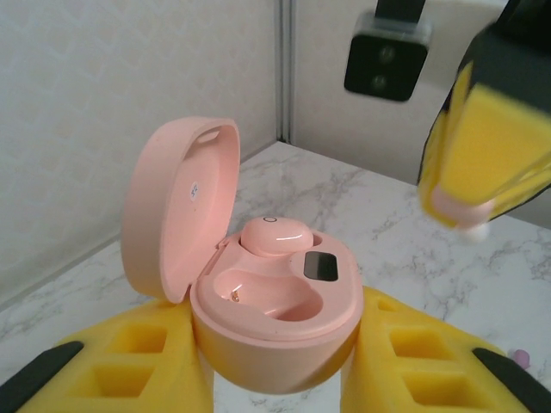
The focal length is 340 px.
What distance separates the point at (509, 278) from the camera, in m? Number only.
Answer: 0.486
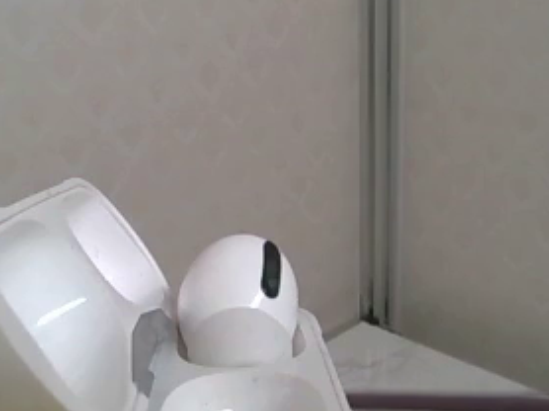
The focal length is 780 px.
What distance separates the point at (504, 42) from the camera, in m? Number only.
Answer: 0.824
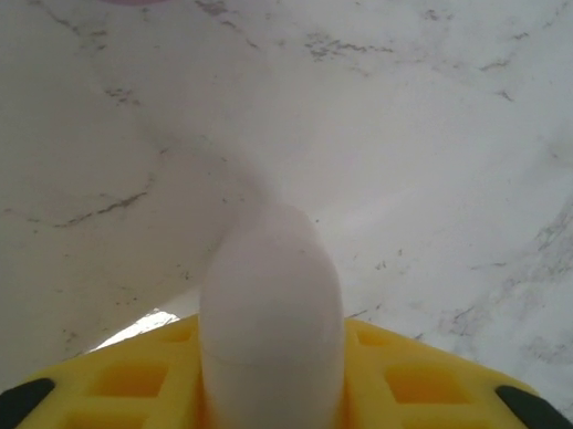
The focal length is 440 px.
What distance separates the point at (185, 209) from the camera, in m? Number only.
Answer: 0.100
